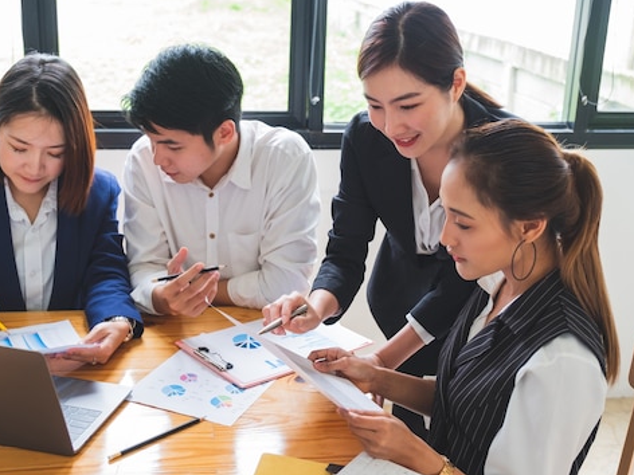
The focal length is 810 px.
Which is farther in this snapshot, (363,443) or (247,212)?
(247,212)

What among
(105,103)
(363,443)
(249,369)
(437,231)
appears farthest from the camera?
(105,103)

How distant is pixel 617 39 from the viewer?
2.91 m

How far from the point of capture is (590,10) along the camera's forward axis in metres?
2.84

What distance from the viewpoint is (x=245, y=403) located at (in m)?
1.40

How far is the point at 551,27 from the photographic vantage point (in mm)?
2935

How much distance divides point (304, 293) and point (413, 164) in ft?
1.31

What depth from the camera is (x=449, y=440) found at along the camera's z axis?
142cm

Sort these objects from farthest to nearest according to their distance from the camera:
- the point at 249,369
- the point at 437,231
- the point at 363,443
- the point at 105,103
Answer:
the point at 105,103 → the point at 437,231 → the point at 249,369 → the point at 363,443

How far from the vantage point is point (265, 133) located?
78.2 inches

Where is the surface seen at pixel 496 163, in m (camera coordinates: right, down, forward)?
(0.28, -0.12, 1.31)

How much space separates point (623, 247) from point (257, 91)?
1.45 meters

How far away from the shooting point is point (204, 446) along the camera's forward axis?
1272 millimetres

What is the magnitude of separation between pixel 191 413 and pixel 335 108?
171 centimetres

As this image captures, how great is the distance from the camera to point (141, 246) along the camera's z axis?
1888 millimetres

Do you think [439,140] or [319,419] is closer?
[319,419]

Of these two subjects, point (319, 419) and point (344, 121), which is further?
point (344, 121)

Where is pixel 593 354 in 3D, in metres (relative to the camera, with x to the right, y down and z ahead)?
(0.41, 0.17, 1.23)

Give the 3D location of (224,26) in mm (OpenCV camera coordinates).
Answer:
(-311, -716, 2731)

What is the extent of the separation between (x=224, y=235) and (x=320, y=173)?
2.78ft

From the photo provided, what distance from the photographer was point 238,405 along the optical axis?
4.56 ft

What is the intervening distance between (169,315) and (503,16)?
1805mm

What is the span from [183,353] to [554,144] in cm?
78
